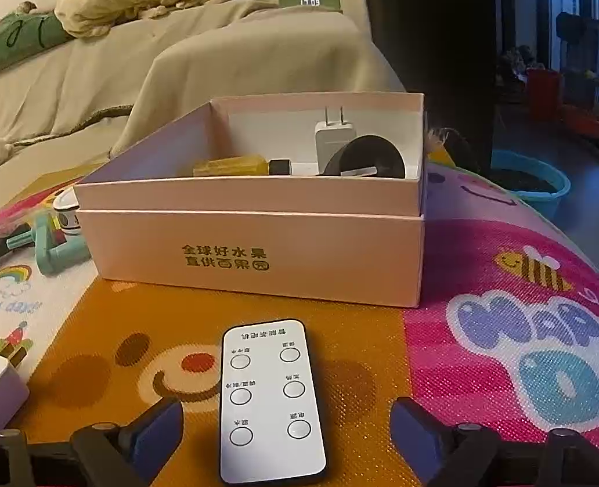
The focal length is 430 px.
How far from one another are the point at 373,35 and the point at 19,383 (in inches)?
31.24

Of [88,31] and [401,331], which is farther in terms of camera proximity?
[88,31]

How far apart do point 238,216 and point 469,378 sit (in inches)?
5.18

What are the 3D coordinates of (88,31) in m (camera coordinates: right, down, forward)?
(-0.569, -0.609, 0.997)

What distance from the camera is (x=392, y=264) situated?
20.2cm

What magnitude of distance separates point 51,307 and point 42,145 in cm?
96.3

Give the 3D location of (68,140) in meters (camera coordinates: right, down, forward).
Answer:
(-0.578, -0.280, 0.969)

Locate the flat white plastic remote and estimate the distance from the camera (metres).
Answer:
(270, 404), 0.163 metres

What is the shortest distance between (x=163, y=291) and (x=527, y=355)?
201mm

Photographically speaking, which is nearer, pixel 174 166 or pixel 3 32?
pixel 174 166

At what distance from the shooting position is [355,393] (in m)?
0.172

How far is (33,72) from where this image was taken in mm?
1053

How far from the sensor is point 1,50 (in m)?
0.988

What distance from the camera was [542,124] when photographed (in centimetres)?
236.8

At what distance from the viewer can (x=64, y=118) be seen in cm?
111.0

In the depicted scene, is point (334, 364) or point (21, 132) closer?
point (334, 364)

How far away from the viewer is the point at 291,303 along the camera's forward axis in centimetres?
22.7

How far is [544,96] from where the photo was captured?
2365 millimetres
